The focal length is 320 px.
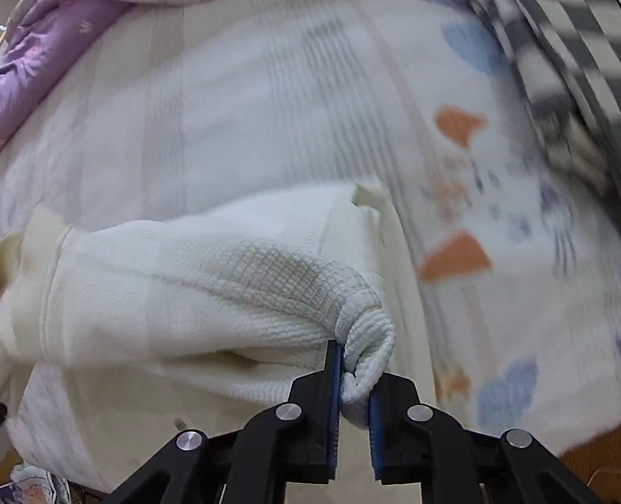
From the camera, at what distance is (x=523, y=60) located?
0.188 meters

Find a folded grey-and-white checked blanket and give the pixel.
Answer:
[608,89]

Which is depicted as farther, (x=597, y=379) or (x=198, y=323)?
(x=597, y=379)

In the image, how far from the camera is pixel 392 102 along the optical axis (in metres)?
0.284

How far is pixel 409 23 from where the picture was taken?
0.287 meters

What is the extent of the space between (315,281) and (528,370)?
242 millimetres

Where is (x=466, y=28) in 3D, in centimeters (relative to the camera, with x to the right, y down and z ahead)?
(16.7, -26.1, 26.7)

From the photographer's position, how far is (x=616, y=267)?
0.676 ft

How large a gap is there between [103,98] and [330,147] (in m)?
0.439

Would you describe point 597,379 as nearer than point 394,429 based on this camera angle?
No

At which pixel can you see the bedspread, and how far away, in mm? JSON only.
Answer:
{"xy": [271, 89], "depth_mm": 318}

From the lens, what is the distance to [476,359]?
24.4 centimetres

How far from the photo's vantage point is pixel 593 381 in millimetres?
203

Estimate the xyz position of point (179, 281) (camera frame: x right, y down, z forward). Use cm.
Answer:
(-6.2, 1.3, 14.1)

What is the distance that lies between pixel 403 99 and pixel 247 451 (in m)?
0.312

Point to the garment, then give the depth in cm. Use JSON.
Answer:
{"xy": [192, 297], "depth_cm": 13.8}

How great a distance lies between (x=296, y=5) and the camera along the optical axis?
1.101 feet

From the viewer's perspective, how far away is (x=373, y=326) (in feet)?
0.345

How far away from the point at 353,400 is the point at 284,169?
24.6 centimetres

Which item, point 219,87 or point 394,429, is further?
point 219,87
